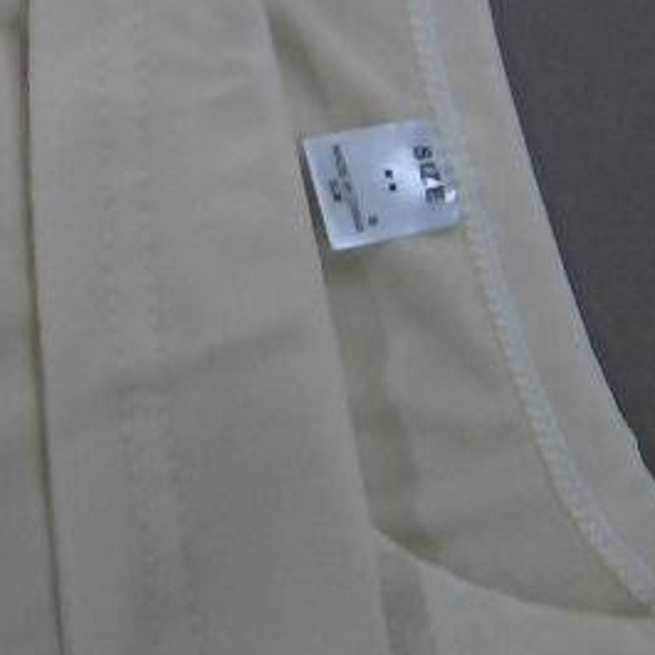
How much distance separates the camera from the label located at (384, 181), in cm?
The depth is 19.9cm.
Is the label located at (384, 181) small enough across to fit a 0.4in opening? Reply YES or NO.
NO
